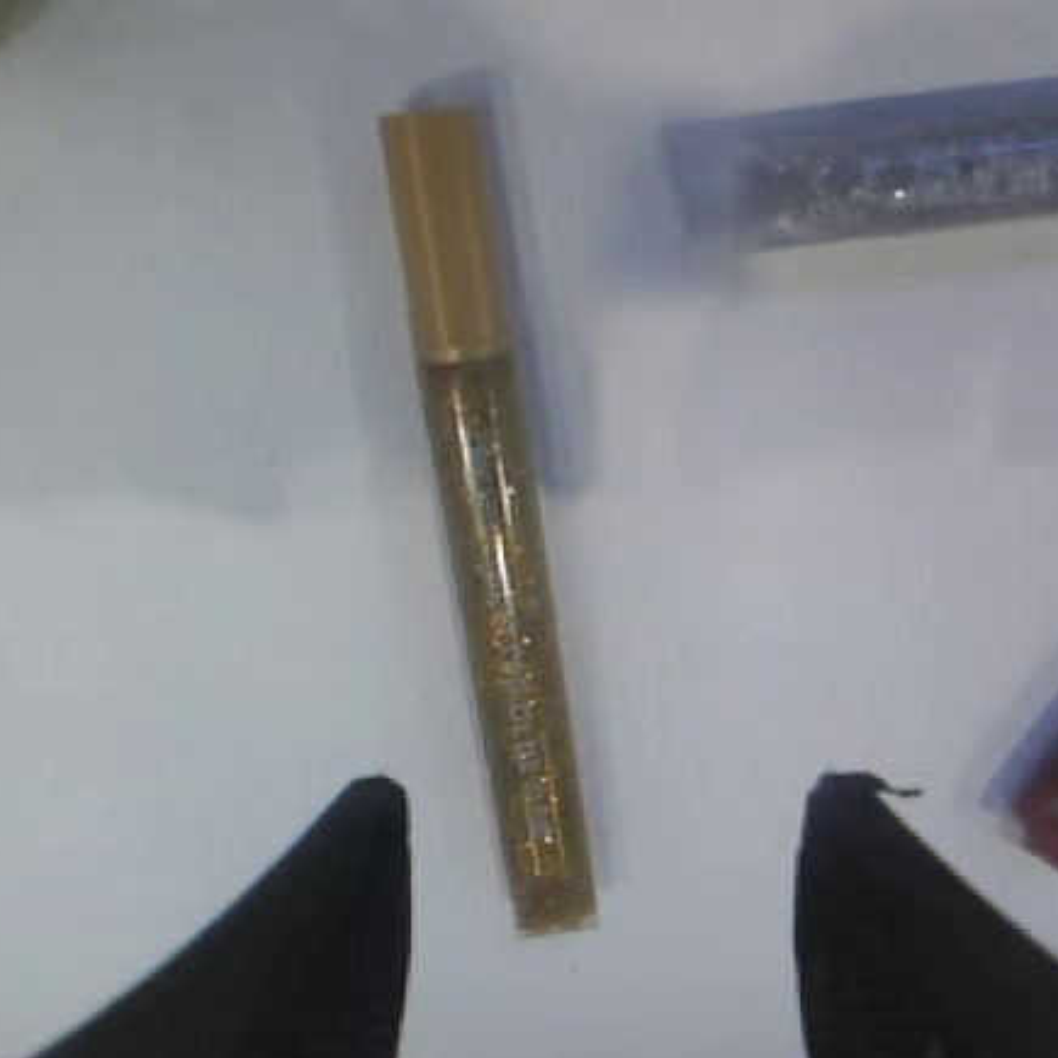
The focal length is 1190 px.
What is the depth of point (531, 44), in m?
0.160
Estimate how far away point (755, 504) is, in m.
0.186
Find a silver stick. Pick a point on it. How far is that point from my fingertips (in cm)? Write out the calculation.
Where the fingertips would meet: pixel (606, 858), depth ≈ 12.0 cm
Silver stick: pixel (1022, 166), depth ≈ 16.4 cm
Ahead = object depth - fingertip depth = 16.4 - 12.0 = 4.4 cm
Right of the fingertips ≈ 5.7 cm
Down from the fingertips ≈ -8.3 cm
Total distance = sqrt(ahead^2 + right^2 + down^2) = sqrt(4.4^2 + 5.7^2 + (-8.3)^2) = 11.0 cm
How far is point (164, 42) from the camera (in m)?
0.156
